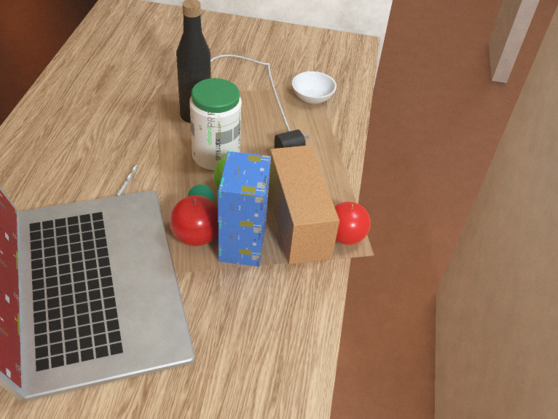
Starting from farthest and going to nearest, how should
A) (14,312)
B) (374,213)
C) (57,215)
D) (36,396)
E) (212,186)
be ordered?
(374,213), (212,186), (57,215), (14,312), (36,396)

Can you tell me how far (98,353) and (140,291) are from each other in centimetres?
11.1

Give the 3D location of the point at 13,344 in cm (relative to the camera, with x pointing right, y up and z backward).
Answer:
(-34.2, -17.3, -80.5)

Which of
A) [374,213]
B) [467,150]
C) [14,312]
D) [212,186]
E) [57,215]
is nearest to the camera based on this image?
[14,312]

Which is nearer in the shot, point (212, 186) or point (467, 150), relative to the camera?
point (212, 186)

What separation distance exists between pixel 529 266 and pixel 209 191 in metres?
0.65

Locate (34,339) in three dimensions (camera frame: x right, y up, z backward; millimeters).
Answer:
(-329, -175, -842)

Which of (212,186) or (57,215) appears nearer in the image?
(57,215)

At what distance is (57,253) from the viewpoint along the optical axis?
94.2 cm

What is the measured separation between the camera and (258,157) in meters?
0.90

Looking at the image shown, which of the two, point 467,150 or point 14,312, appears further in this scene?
point 467,150

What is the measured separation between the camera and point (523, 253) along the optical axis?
1265mm

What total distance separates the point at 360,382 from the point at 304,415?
1.08 meters

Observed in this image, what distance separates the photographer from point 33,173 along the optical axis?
107.3 cm

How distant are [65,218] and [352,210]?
0.45 m

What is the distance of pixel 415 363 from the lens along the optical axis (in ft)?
6.23

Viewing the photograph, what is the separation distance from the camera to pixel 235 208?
0.87 metres

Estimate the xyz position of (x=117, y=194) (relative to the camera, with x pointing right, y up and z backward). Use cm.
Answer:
(-26.8, 2.4, -104.0)

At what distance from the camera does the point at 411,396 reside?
182.4 centimetres

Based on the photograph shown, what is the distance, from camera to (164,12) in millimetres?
1460

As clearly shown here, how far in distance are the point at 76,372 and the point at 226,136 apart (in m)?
0.44

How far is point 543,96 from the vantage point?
132.1 cm

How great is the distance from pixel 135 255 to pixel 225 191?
198 mm
